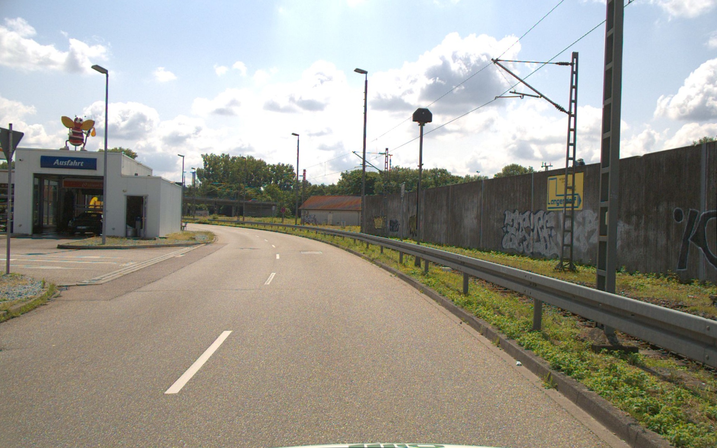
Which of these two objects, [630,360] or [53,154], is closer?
[630,360]

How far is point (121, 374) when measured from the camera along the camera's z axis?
236 inches

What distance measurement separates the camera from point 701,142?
59.1 ft

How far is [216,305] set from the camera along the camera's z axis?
1084 cm

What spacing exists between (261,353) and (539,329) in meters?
3.63

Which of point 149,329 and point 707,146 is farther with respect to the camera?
point 707,146

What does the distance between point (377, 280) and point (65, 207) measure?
3046cm

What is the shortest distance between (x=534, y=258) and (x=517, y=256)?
953 millimetres

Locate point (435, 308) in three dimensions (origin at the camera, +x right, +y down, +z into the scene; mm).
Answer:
(1243, 1472, 10547)

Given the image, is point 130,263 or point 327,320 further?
point 130,263

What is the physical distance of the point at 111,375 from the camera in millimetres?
5968

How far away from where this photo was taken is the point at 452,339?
781 centimetres

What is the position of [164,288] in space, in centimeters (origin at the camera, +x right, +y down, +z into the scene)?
(-446, 144, 1342)

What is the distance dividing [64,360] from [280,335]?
8.50ft

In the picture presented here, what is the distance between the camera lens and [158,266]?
62.1 feet

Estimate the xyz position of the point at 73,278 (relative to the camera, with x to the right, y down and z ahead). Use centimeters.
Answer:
(-726, 138, 1506)

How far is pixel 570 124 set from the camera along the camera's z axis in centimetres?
2194

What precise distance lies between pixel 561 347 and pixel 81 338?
19.7ft

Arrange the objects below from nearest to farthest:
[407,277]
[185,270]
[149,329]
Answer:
[149,329] → [407,277] → [185,270]

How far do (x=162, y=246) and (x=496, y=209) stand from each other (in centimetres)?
1780

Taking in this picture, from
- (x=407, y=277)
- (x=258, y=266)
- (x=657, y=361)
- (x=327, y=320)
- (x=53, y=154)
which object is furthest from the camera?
(x=53, y=154)

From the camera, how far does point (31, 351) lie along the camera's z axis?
7061 millimetres

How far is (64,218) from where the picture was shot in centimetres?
3860
